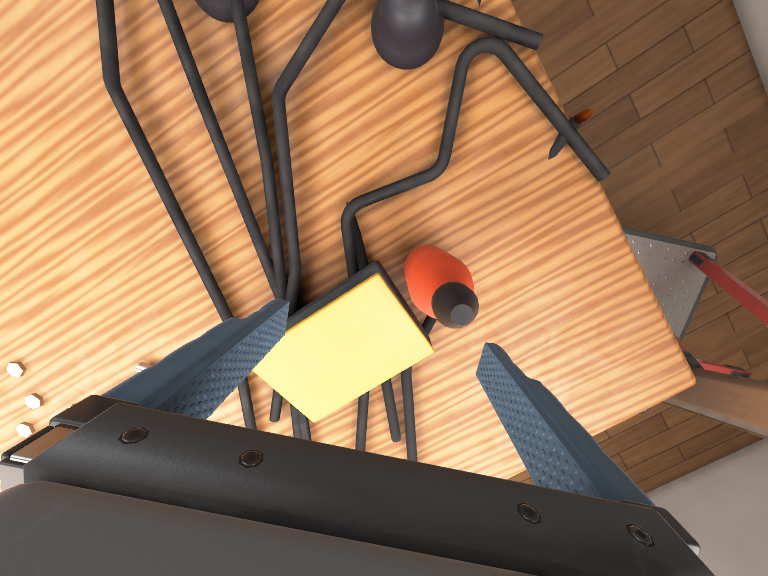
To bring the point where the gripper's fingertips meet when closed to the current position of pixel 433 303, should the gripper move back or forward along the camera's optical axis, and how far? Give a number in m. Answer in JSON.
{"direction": "forward", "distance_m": 0.043}

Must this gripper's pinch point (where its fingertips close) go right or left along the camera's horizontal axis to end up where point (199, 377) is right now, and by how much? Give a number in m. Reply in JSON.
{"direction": "left", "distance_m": 0.064}

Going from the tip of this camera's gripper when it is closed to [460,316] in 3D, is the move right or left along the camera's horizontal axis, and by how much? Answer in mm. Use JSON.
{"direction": "right", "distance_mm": 55}

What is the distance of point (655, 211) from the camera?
111.8 centimetres

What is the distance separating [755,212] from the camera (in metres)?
1.112

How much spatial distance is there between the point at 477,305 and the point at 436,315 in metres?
0.033

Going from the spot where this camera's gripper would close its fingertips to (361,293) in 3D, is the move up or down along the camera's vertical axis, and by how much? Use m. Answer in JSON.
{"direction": "up", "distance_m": 0.027}

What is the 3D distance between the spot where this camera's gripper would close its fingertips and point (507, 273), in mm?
290

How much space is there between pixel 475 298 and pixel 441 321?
0.104ft

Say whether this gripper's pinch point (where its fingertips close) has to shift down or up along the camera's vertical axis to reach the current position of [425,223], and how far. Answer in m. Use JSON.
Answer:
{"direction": "up", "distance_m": 0.120}

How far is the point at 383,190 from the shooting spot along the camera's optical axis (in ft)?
1.300

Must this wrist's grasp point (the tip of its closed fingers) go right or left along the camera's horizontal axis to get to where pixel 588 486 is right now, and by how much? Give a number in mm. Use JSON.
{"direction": "right", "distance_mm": 62}

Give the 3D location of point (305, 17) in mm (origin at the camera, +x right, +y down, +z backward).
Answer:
(-94, -322, -372)

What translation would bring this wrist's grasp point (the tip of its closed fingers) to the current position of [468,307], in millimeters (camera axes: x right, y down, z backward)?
(61, -19, -20)

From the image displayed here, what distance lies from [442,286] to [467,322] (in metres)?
0.038

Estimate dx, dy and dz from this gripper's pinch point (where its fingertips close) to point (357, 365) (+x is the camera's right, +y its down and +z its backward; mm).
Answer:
(-34, 67, -199)

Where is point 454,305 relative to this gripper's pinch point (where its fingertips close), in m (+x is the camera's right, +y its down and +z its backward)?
(0.051, -0.020, -0.022)

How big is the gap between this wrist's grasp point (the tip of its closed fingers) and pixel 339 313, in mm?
169

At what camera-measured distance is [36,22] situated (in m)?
0.380

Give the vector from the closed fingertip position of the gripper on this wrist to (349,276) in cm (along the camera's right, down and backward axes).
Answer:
(-4.7, -4.9, -21.9)
